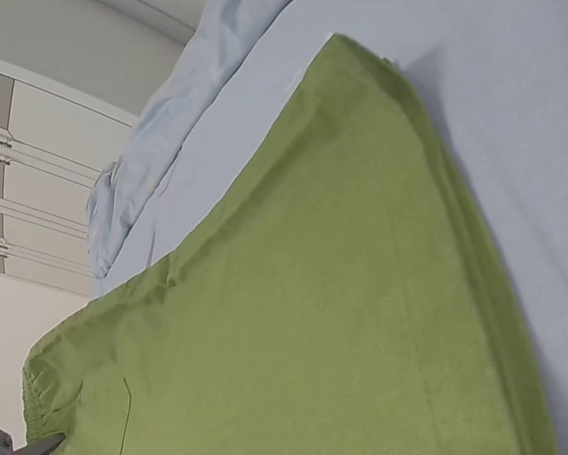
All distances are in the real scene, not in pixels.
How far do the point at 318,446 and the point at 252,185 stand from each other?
0.140 m

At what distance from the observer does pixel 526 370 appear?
0.070 meters

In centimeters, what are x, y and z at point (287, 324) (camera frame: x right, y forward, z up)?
(0.1, 14.8, -3.9)

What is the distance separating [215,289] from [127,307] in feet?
0.468

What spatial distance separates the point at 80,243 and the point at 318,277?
6.634 feet

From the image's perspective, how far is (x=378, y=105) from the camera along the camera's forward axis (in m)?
0.147

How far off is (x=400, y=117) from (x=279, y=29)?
339 mm

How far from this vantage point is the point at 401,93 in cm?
14.3

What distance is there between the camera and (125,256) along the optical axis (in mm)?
739

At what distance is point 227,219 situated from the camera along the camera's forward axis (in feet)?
0.727

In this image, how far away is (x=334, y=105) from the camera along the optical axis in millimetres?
160

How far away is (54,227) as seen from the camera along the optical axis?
1.748 metres

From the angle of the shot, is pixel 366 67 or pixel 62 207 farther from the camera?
pixel 62 207

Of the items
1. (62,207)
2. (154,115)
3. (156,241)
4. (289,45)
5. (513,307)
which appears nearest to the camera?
(513,307)

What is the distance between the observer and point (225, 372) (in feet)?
0.578

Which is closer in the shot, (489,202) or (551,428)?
(551,428)

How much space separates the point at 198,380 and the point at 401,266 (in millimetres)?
139

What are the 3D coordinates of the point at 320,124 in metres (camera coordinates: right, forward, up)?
(0.015, 0.169, 0.046)

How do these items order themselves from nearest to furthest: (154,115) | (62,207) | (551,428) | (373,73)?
(551,428), (373,73), (154,115), (62,207)

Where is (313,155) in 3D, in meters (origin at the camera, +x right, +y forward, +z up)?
(0.013, 0.176, 0.033)

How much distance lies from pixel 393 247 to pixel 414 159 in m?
0.033

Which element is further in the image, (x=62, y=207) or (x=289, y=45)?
(x=62, y=207)

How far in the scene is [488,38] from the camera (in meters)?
0.137
